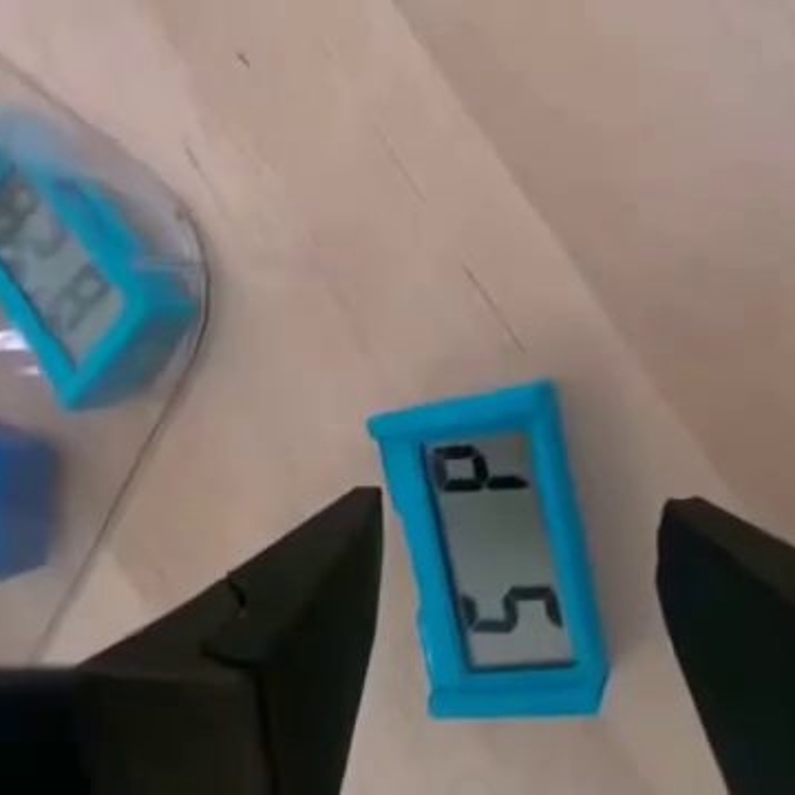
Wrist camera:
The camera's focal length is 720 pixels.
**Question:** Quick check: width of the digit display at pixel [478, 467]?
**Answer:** Close to 2.0 cm.

